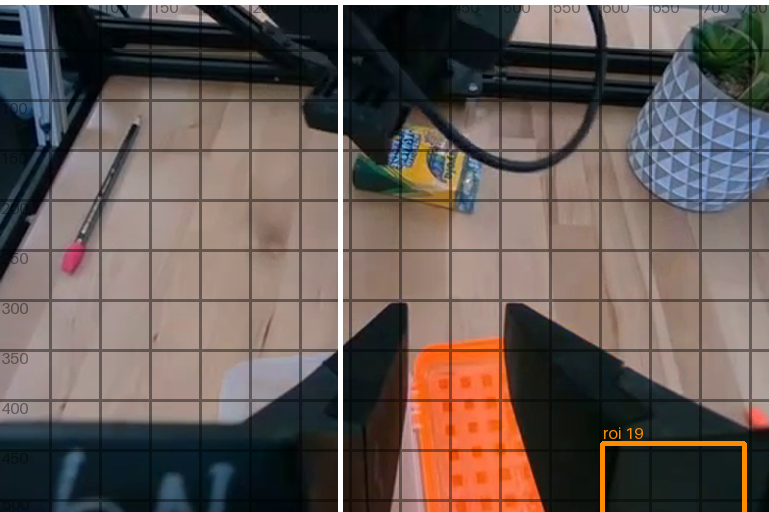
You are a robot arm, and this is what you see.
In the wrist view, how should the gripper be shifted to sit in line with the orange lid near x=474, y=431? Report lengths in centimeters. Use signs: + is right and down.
[+3.6, +18.6]
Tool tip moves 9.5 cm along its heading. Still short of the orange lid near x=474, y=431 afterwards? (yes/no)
Yes.
